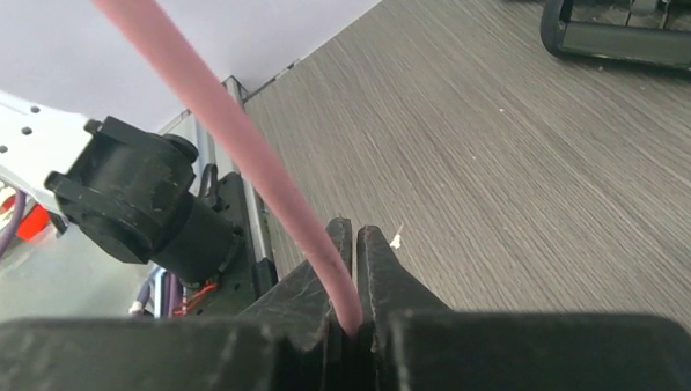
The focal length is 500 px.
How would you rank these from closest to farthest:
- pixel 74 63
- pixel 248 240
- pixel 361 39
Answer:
1. pixel 248 240
2. pixel 361 39
3. pixel 74 63

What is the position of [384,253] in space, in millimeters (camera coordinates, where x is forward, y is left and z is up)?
(117, -9, -13)

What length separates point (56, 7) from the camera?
0.565 m

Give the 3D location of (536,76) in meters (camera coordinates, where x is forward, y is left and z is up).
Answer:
(0.370, -0.145, 0.090)

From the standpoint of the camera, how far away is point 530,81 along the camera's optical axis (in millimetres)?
371

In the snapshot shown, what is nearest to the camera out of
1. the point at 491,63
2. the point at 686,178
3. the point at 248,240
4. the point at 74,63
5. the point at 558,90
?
the point at 686,178

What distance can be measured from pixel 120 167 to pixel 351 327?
30.7cm

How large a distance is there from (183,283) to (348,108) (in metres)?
0.220

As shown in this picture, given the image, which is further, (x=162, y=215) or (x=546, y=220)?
(x=162, y=215)

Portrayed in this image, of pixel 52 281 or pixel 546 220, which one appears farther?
pixel 52 281

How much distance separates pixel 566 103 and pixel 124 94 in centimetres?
54.5

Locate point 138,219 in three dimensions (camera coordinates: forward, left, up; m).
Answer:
(0.343, 0.139, -0.016)

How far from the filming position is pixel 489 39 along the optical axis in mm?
425

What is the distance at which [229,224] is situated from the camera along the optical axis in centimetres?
43.9

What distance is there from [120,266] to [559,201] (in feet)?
1.485

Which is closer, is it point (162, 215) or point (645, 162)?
point (645, 162)

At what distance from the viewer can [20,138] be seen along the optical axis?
338mm

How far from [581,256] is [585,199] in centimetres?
3.8

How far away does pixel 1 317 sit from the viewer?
2.110 feet

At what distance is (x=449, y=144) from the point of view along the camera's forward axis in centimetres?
38.2

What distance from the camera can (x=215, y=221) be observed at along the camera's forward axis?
419mm

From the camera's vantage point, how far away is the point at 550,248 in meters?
0.289

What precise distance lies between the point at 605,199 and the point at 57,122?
14.12 inches
